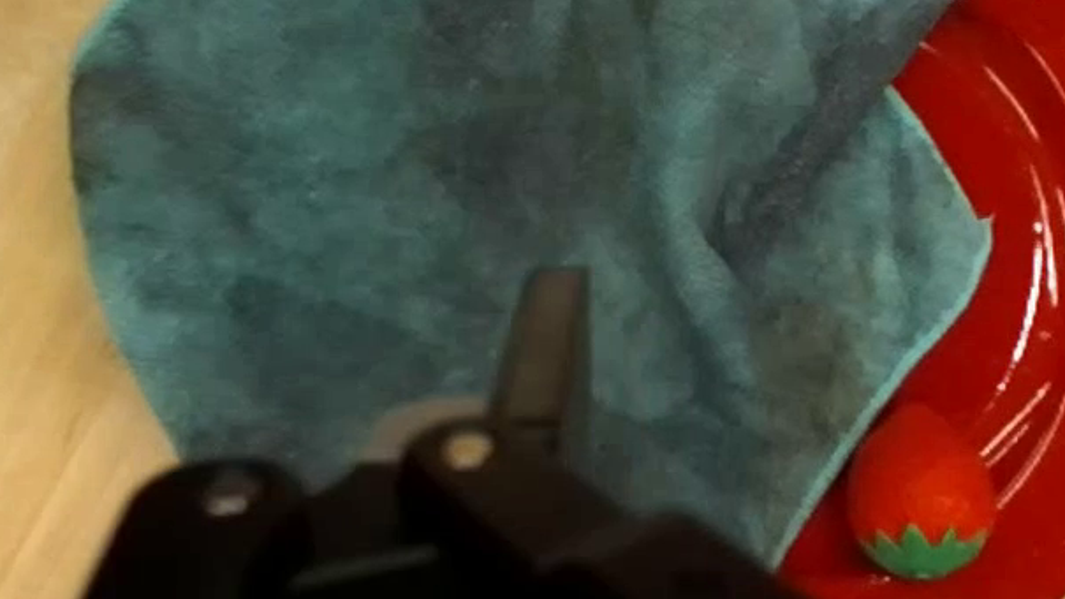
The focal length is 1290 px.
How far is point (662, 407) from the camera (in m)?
0.345
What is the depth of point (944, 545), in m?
0.373
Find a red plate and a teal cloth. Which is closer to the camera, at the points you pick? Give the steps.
Red plate: pixel (1039, 90), depth ≈ 41.1 cm
Teal cloth: pixel (507, 37), depth ≈ 33.8 cm
Comparison: 33.8 < 41.1
Closer: teal cloth
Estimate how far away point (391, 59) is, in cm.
33.8
